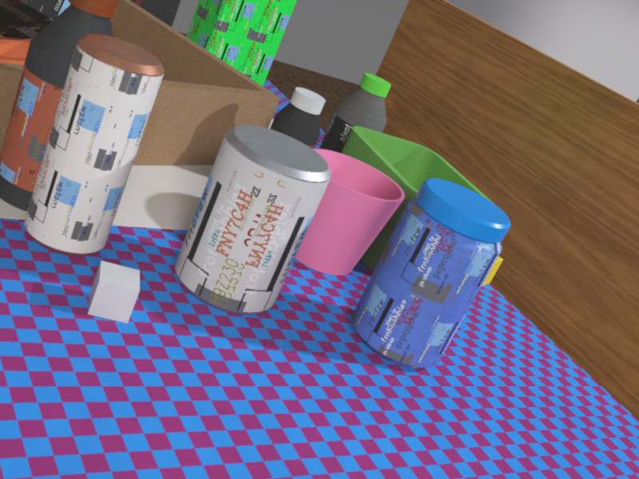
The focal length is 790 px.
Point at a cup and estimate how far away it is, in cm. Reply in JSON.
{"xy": [347, 215], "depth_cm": 61.1}
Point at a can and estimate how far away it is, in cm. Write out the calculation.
Position in the image: (93, 144)
Edge pixels: (55, 251), (126, 41)
Span in pixels = √((126 - 55)² + (251 - 41)²) = 222 px
True span ≈ 13.9 cm
Distance from the camera = focal length · true span / span in pixels = 790 · 13.9 / 222 = 49.5 cm
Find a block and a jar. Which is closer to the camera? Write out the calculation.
Block: at (114, 292), depth ≈ 45.7 cm
Jar: at (430, 274), depth ≈ 52.4 cm
Depths: 45.7 < 52.4
Answer: block
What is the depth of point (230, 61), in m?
1.047
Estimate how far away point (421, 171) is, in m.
0.816
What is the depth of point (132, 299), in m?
0.461
